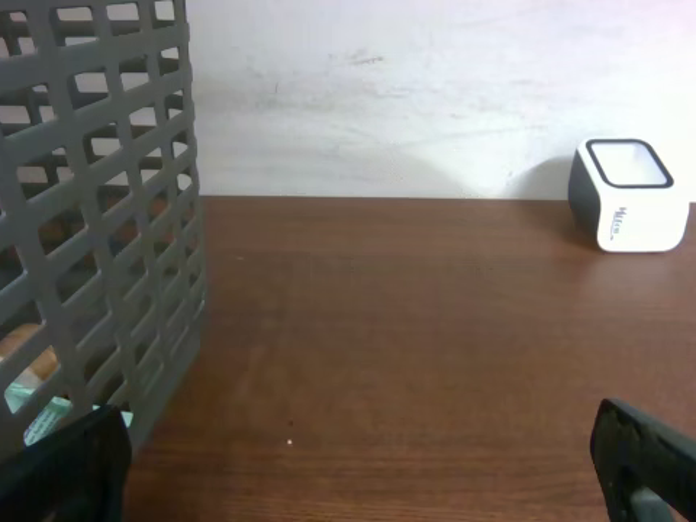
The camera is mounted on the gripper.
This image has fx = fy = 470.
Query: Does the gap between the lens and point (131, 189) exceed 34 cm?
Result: No.
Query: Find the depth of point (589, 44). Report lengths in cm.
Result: 51.7 cm.
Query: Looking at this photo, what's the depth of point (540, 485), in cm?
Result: 26.1 cm.
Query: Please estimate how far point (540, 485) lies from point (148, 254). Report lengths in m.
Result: 0.259 m.
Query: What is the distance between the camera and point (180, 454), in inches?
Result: 11.3 in.
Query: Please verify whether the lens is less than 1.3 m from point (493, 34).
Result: Yes.
